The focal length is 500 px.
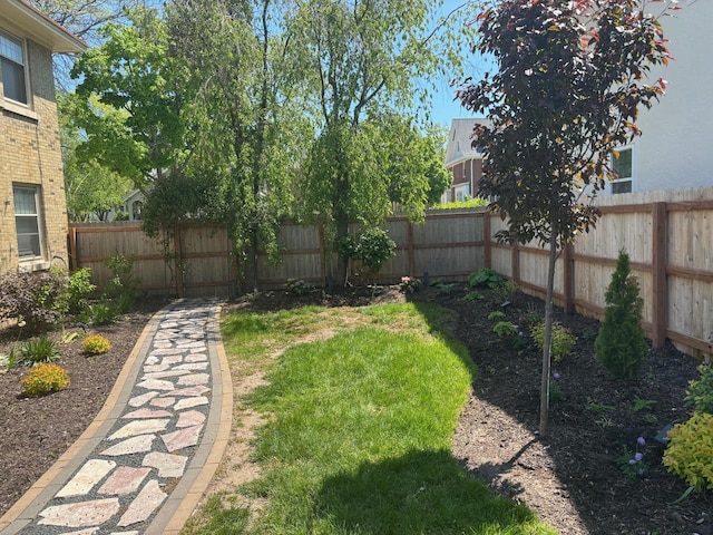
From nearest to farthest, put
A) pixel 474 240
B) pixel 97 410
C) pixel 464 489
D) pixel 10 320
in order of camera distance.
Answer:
pixel 464 489 < pixel 97 410 < pixel 10 320 < pixel 474 240

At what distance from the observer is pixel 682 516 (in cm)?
299

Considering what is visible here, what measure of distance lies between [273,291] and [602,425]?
9.75m

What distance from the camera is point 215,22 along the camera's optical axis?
10.9m

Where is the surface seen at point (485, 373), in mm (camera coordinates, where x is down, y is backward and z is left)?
(1271, -6016, -1537)

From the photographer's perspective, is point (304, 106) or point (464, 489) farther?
point (304, 106)

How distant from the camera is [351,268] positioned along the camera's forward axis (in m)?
13.0

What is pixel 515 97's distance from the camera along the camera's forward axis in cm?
364

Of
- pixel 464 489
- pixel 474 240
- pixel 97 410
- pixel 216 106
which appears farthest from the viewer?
pixel 474 240

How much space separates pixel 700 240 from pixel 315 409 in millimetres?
4370

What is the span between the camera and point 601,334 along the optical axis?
16.6 ft

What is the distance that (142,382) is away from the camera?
20.4 ft

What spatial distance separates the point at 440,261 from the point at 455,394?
8604mm

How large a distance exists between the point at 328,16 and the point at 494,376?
8.48m

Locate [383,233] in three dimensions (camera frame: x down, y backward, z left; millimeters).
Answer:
(-815, -12086, -655)

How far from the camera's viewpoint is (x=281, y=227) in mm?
12930

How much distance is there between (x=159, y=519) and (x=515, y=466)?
2.52 meters

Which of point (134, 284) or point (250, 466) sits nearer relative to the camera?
point (250, 466)

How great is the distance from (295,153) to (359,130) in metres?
1.53

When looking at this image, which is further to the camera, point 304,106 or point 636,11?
point 304,106

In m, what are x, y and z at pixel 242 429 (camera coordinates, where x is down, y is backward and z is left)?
(1.51, -4.70, 1.07)

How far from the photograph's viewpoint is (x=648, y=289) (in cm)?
623

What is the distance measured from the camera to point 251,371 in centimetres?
652
